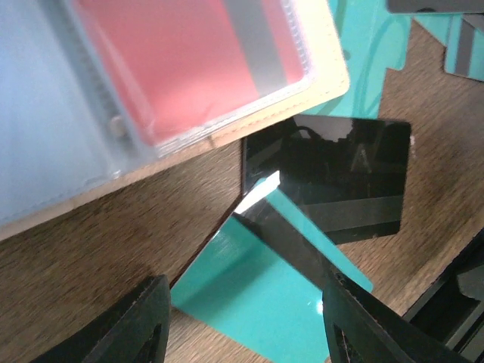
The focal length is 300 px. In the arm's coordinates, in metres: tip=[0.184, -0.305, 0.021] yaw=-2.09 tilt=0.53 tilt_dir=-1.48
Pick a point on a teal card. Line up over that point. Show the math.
Teal card: pixel (373, 34)
Where the gripper would land: (230, 274)
Gap right in the image: about 0.064 m
Gap up in the image: about 0.091 m
Image right, in the arm's axes = (cos(yaw), sin(yaw)) = (cos(-2.09), sin(-2.09)) = (-0.496, -0.868)
Image up, in the arm's axes = (-sin(yaw), cos(yaw)) = (0.868, -0.496)
Move = gap right * image right + gap up * image up = 0.064 * (-0.496, -0.868) + 0.091 * (0.868, -0.496) = (0.047, -0.101) m
Goal = tip + move = (0.184, -0.305) + (0.047, -0.101) = (0.231, -0.406) m
Length of the move = sqrt(0.047^2 + (-0.101)^2) = 0.111 m
Lined up to begin with (within 0.02 m)? 0.111 >= 0.02, so no
